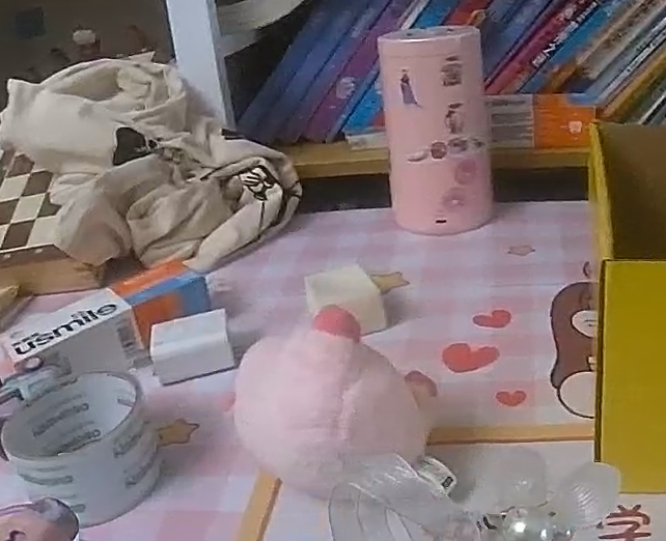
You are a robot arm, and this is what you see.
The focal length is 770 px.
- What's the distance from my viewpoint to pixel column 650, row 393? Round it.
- 30 cm
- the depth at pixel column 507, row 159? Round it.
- 69 cm
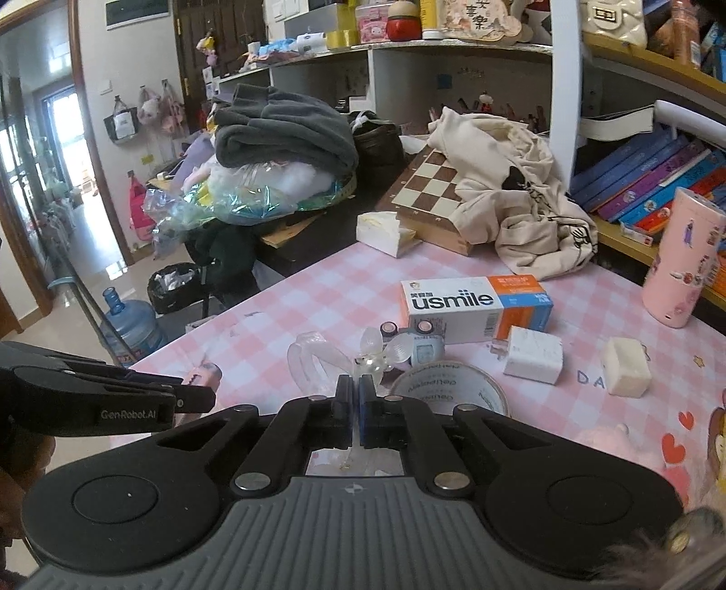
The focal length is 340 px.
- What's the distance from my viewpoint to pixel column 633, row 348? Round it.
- 24 cm
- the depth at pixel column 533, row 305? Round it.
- 28 cm
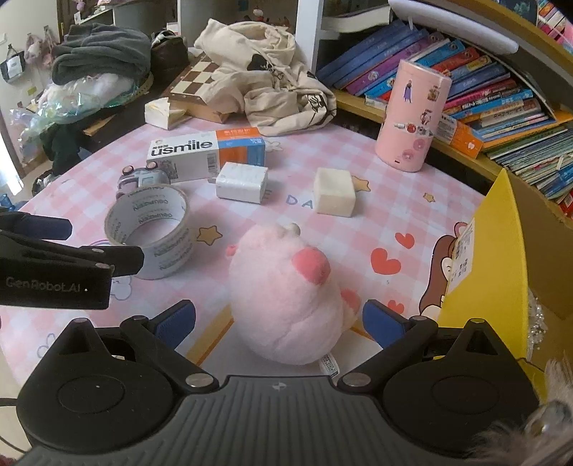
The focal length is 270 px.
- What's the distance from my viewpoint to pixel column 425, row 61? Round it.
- 35 cm
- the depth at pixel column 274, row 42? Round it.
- 40 cm
